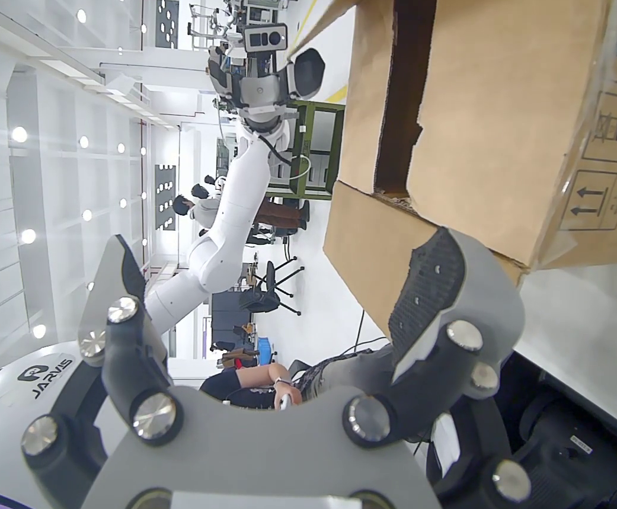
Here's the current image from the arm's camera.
| spatial distance the spot at pixel x=396, y=338 to the box seen at x=510, y=98 (cm) | 15.6 |
| the spot at pixel x=74, y=390 ↔ the spot at pixel x=272, y=415 distance (cm) | 5.5 |
| viewer distance to the spot at pixel x=74, y=390 (cm) | 6.9 |
| measured depth of the box seen at x=510, y=98 (cm) | 15.7 |
| nearer item, the spot at pixel x=167, y=164 vs the spot at pixel x=396, y=338 | spot at pixel x=396, y=338 |
| d(the spot at pixel x=271, y=149, the spot at pixel x=291, y=66) (cm) | 17.6 |
| which nearer the spot at pixel x=271, y=149 vs the spot at pixel x=44, y=109 | spot at pixel x=271, y=149 |
| the spot at pixel x=167, y=164 ↔ the spot at pixel x=44, y=109 distance (cm) | 273.7 |
